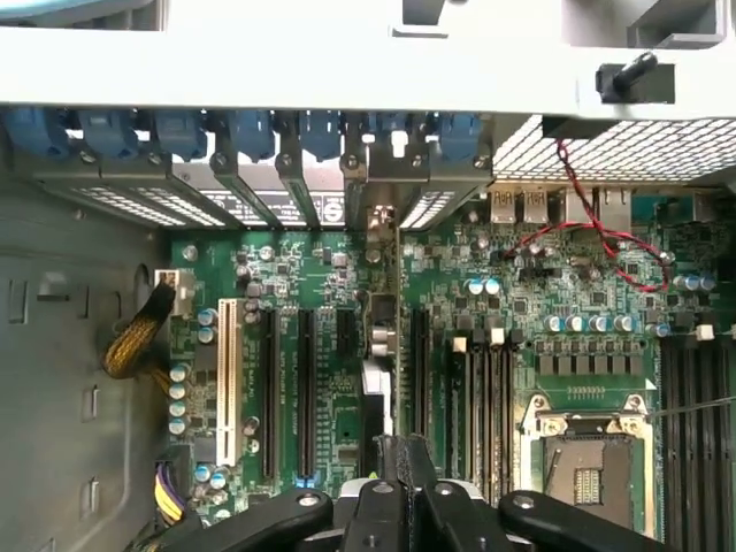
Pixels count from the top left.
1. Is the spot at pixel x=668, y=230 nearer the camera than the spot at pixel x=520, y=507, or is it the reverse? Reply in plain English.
From the camera's viewpoint, the closer of the spot at pixel x=668, y=230 and the spot at pixel x=520, y=507 is the spot at pixel x=520, y=507.
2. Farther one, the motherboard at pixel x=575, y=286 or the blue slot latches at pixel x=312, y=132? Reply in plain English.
Comparing the blue slot latches at pixel x=312, y=132 and the motherboard at pixel x=575, y=286, the more distant object is the motherboard.
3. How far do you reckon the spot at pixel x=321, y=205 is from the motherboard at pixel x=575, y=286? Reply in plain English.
distance from the spot at pixel x=321, y=205 to the motherboard at pixel x=575, y=286 is roughly 5.9 in
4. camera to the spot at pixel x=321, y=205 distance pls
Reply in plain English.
Along the camera's viewing axis, the spot at pixel x=321, y=205 is 9.6 in out.
